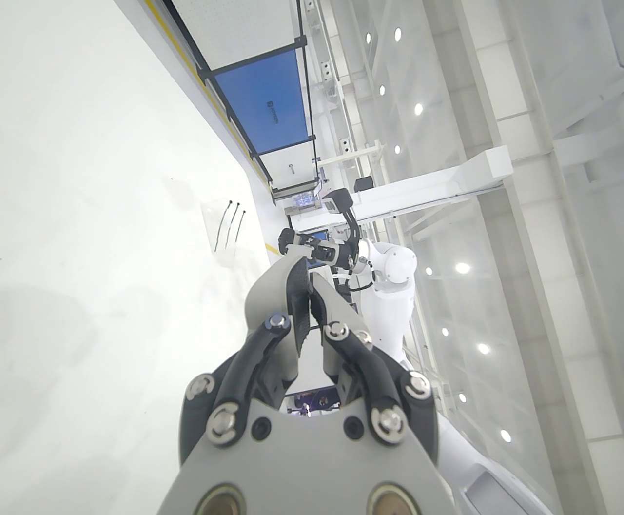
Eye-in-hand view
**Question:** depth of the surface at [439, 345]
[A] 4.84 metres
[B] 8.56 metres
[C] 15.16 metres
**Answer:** [A] 4.84 metres

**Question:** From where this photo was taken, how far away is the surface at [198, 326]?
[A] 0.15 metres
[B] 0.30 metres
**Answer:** [B] 0.30 metres

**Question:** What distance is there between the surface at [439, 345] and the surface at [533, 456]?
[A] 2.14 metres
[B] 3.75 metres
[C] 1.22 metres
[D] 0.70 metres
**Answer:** [A] 2.14 metres

